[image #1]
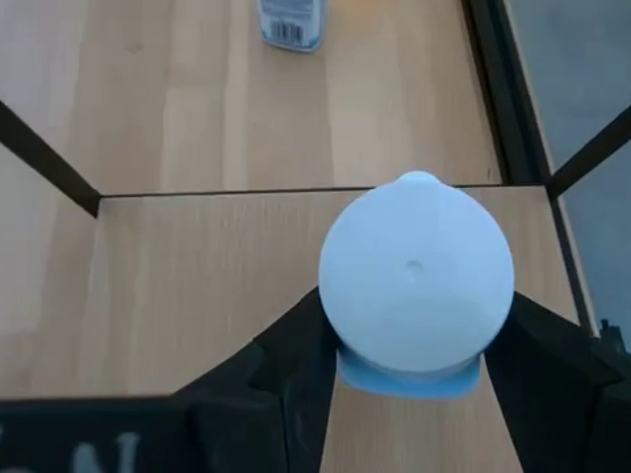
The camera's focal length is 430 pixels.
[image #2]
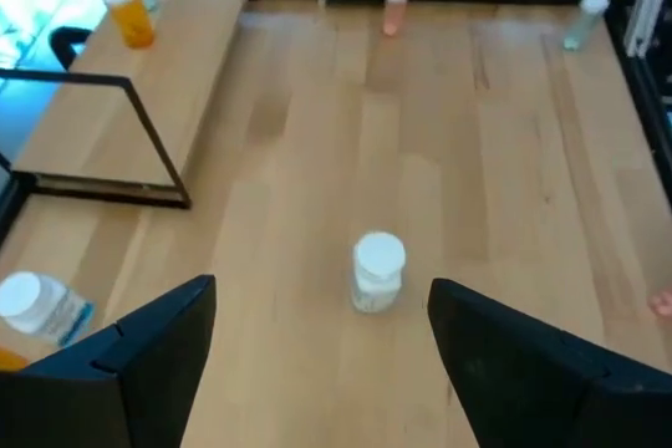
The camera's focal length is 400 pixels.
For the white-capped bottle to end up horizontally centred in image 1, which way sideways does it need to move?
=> Left.
